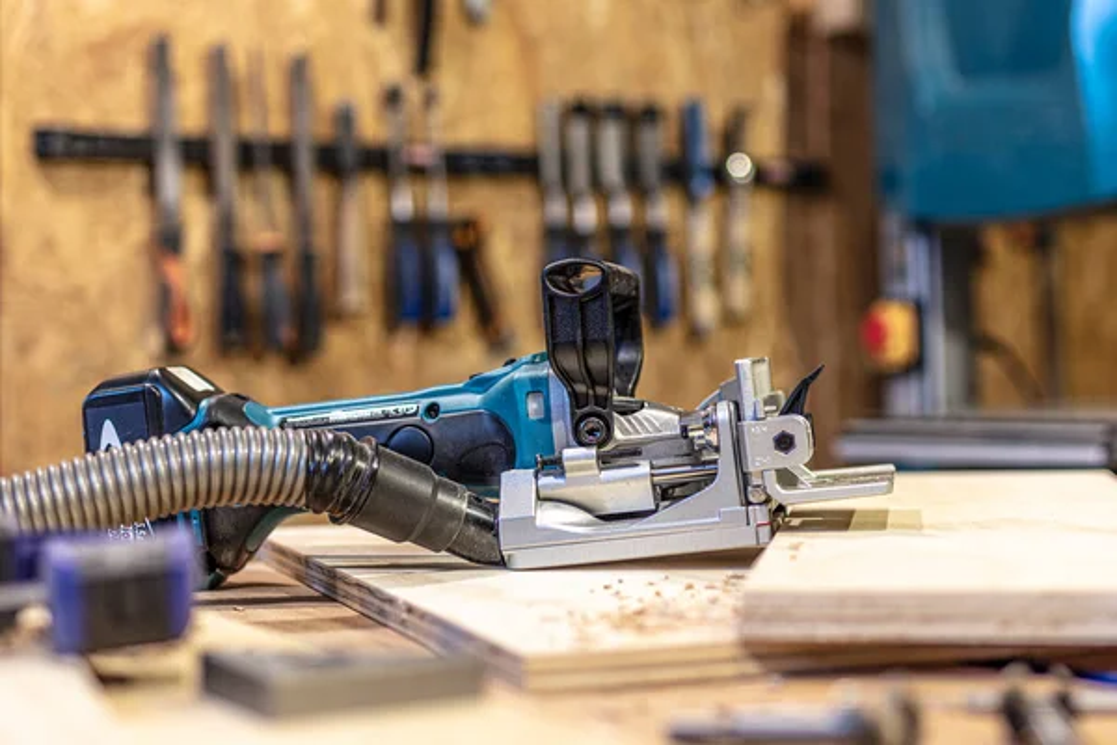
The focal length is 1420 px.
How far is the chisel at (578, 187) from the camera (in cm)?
350.2
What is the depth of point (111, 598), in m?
0.942
